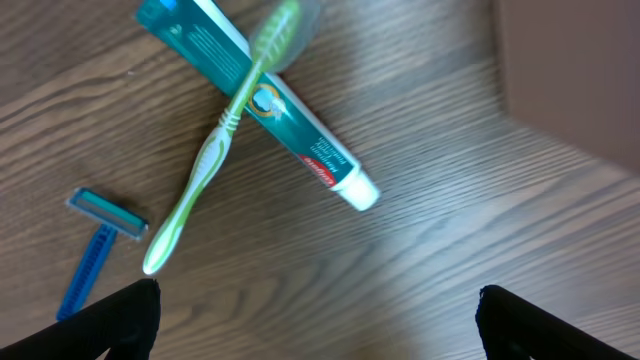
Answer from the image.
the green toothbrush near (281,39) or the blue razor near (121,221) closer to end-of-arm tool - The green toothbrush.
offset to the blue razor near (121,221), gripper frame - Left: 11 cm; down: 3 cm; forward: 8 cm.
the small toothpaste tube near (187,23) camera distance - 15 cm.
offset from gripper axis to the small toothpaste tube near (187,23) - Left: 6 cm; up: 7 cm.
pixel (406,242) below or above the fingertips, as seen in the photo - Above.
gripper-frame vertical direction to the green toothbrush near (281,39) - Up.
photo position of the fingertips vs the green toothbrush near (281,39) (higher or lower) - Lower.
